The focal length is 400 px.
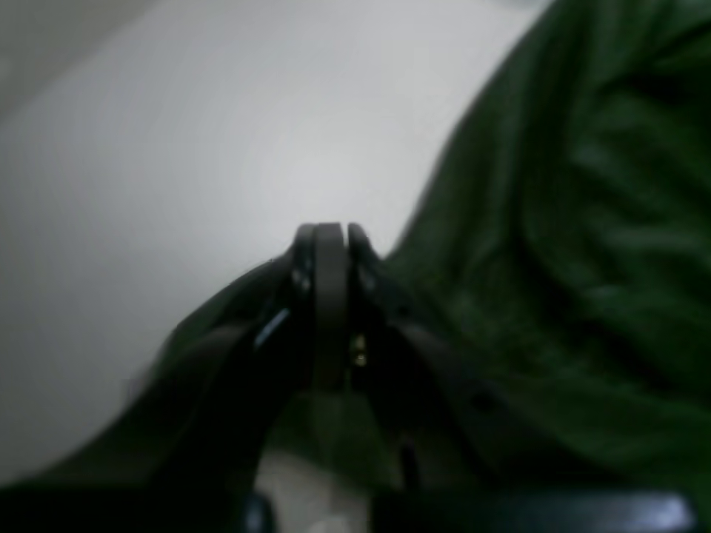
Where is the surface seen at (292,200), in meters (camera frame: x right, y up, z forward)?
(-0.033, 0.034, 0.205)

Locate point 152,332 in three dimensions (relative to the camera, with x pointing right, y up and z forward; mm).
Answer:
(-102, -33, 195)

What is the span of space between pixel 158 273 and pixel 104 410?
73 millimetres

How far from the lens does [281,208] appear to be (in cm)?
20.4

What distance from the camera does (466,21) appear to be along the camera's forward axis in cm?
21.8

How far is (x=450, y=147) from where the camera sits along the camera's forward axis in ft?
0.67

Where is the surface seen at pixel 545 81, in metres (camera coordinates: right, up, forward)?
(0.094, 0.092, 0.208)

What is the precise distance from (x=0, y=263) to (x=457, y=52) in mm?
264

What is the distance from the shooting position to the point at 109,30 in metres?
0.21

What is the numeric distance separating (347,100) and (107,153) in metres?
0.13

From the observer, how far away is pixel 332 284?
102mm

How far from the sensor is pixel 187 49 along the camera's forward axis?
0.21 metres

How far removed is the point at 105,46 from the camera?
8.40 inches

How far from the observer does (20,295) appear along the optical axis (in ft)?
0.64

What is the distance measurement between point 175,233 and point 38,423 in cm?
11.6

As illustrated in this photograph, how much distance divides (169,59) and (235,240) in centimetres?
10.9

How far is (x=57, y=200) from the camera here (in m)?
0.20
